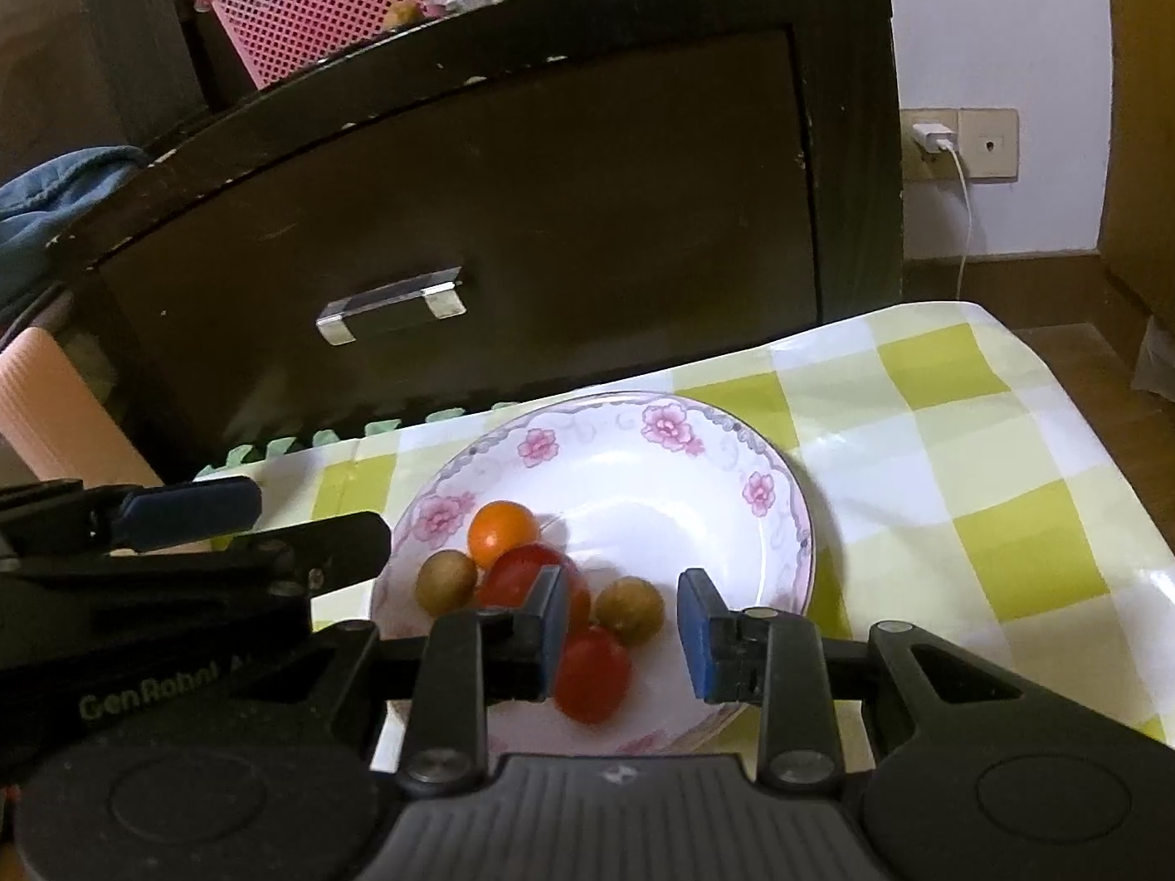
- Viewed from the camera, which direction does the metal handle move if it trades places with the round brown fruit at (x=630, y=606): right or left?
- right
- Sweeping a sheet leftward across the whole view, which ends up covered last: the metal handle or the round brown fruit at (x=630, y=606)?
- the metal handle
